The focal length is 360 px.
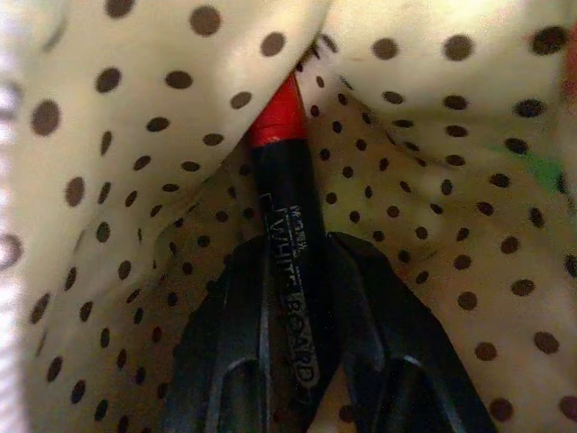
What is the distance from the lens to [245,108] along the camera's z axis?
83 mm

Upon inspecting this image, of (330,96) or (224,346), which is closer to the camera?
(224,346)

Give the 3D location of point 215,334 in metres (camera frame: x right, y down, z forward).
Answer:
(-0.013, 0.022, 0.066)

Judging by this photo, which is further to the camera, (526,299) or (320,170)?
(320,170)

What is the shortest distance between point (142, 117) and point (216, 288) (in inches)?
1.44

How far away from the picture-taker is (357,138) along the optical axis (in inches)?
4.23

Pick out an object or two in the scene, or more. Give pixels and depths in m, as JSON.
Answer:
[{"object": "black marker", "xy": [288, 244], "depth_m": 0.099}]

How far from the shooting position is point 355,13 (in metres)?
0.065

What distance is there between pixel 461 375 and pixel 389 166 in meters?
0.062

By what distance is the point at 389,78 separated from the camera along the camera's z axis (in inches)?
2.78

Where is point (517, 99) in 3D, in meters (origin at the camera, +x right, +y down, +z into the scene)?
(0.041, -0.020, 0.062)

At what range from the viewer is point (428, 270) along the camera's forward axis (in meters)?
0.098

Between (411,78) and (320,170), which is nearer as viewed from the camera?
(411,78)

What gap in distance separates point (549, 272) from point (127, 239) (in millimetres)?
93

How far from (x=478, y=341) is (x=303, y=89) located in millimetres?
80

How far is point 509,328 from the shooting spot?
0.076m

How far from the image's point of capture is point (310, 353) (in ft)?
0.324

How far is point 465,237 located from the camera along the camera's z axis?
0.093 metres
